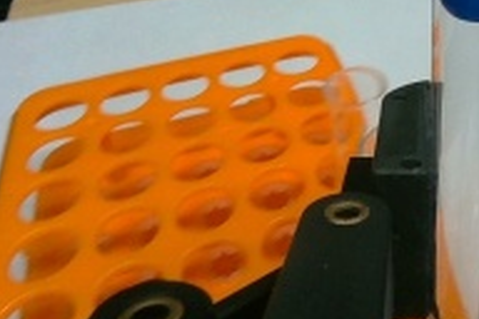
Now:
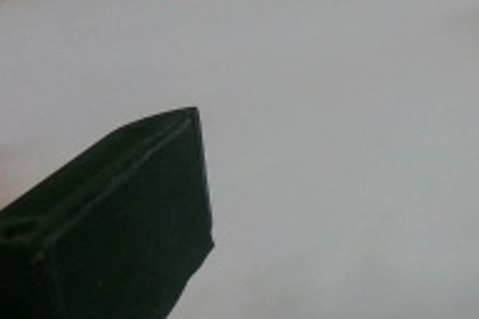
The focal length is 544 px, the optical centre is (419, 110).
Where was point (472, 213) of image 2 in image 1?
out of view
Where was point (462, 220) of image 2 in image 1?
out of view
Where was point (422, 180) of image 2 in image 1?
out of view
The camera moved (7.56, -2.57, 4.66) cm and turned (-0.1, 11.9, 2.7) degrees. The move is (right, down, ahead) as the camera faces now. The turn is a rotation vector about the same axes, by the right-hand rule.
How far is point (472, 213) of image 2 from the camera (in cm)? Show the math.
Match in image 1: out of view, so can't triangulate
Depth ≈ 23.6 cm
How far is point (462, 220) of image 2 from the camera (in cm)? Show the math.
Match in image 1: out of view, so can't triangulate
Depth ≈ 23.2 cm
